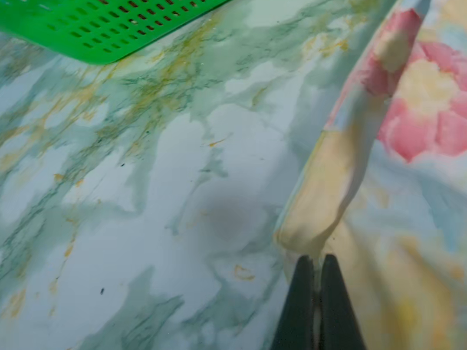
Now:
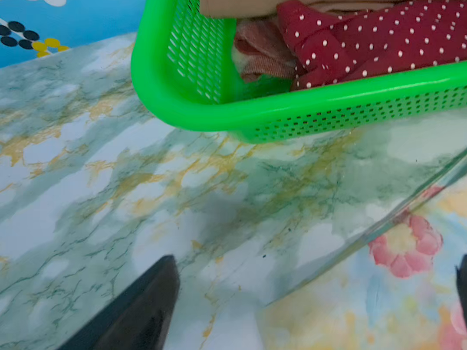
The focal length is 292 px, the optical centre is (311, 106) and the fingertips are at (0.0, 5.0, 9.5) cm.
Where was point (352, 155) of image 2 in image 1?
[212, 40]
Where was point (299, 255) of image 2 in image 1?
[157, 152]
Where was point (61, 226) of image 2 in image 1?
out of view
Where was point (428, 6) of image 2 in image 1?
out of view
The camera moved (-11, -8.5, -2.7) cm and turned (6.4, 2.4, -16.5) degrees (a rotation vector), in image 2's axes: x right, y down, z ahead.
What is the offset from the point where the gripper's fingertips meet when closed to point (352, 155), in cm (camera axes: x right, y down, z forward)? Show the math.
Match in image 1: (212, 40)
Lens distortion: small
Corrected for the turn = (212, 40) rotated by (-6.4, -2.4, 16.5) degrees = (219, 46)
Shift in x = 219 - 352 = -133 px
Pixels from centre = 219 - 311 = -92 px
Depth = (focal length * move right - pixels from centre * move ahead) / shift = (292 * (-11) - (-92) * (-2.7)) / (-133) = (-3212 - 248.4) / (-133) = -3460.4 / (-133) = 26.0 cm
Right of the camera ≈ 3.7 cm
Down from the camera ≈ 4.1 cm
Offset = (right, down, depth) - fingertips = (3.7, 4.1, 26.0) - (0.0, 5.0, 9.5) = (3.7, -0.9, 16.5) cm
Would the fingertips close on that exact spot? no
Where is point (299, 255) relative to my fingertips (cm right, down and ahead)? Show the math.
Match in image 1: (157, 152)
Lens distortion: small
Corrected for the turn = (157, 152) rotated by (-6.4, -2.4, 16.5) degrees = (127, 137)
Shift in x = 127 - 299 = -172 px
Pixels from centre = 127 - 311 = -184 px
Depth = (focal length * move right - pixels from centre * move ahead) / shift = (292 * (-11) - (-184) * (-2.7)) / (-172) = (-3212 - 496.8) / (-172) = -3708.8 / (-172) = 21.6 cm
Right of the camera ≈ -0.9 cm
Down from the camera ≈ 10.3 cm
Offset = (right, down, depth) - fingertips = (-0.9, 10.3, 21.6) - (0.0, 5.0, 9.5) = (-0.9, 5.3, 12.1) cm
Would the fingertips close on that exact spot? no
